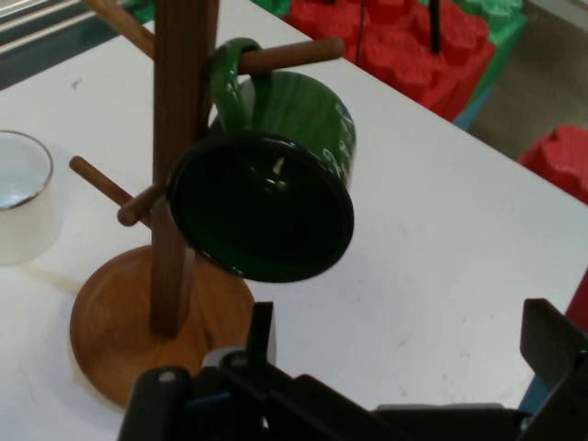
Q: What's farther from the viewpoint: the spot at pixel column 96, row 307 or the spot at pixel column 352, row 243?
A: spot at pixel column 352, row 243
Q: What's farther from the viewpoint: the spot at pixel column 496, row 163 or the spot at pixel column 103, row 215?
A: spot at pixel column 496, row 163
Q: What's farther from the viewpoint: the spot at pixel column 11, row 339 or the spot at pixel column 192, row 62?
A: spot at pixel column 11, row 339
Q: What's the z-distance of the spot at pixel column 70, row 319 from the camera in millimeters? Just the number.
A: 454
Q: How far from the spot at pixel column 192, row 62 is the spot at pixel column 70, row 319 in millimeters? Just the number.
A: 288
